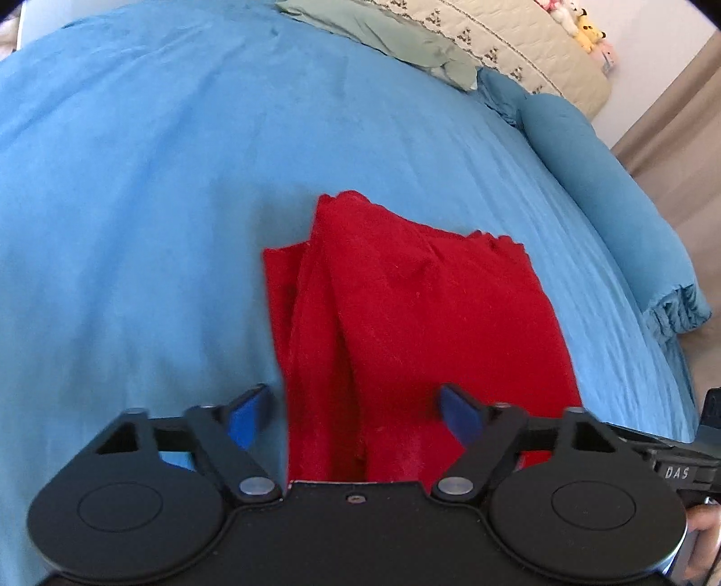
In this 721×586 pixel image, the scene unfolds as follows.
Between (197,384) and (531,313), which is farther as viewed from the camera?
(531,313)

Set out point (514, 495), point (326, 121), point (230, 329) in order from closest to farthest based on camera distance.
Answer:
1. point (514, 495)
2. point (230, 329)
3. point (326, 121)

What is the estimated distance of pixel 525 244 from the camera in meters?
0.379

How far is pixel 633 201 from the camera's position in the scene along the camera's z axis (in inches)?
21.32

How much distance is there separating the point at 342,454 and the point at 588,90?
198.3 centimetres

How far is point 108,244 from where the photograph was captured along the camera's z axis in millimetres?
138

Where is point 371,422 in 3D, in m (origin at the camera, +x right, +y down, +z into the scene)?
(0.005, 0.044, 0.131)

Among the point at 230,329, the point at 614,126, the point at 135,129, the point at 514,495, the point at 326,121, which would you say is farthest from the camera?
the point at 614,126

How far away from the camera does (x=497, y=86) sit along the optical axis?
1.007 meters

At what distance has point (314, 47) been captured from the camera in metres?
0.483

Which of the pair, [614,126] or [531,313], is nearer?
[531,313]

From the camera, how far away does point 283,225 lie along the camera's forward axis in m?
0.205

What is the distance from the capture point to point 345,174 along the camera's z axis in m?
0.271

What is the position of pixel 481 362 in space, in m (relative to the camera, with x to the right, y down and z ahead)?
(0.063, 0.026, 0.165)

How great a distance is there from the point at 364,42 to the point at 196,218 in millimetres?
884

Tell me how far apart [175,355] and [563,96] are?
1895mm

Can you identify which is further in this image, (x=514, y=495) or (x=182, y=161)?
(x=182, y=161)

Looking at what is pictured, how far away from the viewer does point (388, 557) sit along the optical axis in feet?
0.142

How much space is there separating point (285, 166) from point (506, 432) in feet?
0.778

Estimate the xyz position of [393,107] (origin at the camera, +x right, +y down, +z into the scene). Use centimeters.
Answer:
(5.1, -31.2, 43.9)

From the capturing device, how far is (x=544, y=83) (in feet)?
3.762

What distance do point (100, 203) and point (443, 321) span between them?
8.09 inches

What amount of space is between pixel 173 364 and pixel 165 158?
0.150 metres
